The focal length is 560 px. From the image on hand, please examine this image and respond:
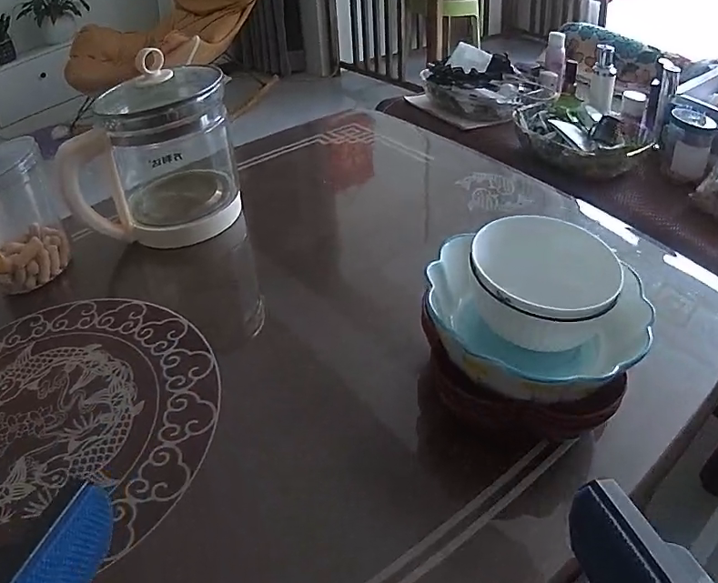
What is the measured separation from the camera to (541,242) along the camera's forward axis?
407 millimetres

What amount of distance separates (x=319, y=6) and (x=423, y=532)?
2539 millimetres

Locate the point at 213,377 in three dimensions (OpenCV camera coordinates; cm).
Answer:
(-12.4, 7.3, 46.5)

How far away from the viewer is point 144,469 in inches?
15.31

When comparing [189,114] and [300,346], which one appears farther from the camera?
[189,114]

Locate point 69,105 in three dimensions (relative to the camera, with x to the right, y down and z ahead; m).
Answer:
(-1.481, -0.988, 2.512)

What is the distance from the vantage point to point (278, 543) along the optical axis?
0.34m

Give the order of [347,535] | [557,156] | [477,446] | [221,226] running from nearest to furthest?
[347,535]
[477,446]
[221,226]
[557,156]

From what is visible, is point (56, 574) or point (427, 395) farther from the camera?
point (427, 395)

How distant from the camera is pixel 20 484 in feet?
1.22

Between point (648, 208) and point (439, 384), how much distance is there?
581 millimetres

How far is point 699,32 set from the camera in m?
2.44

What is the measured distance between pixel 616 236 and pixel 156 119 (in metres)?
0.53

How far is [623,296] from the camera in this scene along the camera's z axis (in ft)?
1.28

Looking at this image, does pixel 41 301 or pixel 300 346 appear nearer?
pixel 300 346

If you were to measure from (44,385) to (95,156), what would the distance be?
0.813 ft

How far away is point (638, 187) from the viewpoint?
2.715 feet

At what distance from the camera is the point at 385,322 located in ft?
1.68

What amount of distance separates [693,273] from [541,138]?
1.264 feet

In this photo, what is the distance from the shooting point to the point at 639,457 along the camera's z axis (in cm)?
37.9

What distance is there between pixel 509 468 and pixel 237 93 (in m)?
2.43

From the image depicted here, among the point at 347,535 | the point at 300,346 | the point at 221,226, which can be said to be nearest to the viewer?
the point at 347,535

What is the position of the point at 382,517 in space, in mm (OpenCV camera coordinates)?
(17, 153, 357)
